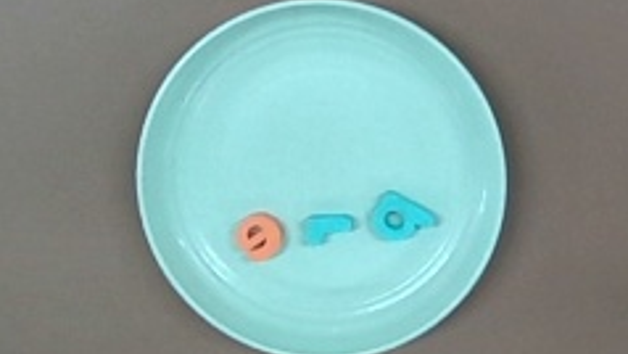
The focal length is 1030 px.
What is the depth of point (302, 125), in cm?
56.2
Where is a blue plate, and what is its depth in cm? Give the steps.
Location: (320, 157)
Edge pixels: (240, 16), (403, 342)
Size in the image = √((403 − 240)² + (342 − 16)²) = 364 px
Real size ≈ 19.8 cm
Depth = focal length × real size / size in the image = 1030 × 19.8 / 364 = 56.0 cm
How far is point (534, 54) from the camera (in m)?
0.559
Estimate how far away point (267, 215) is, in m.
0.568
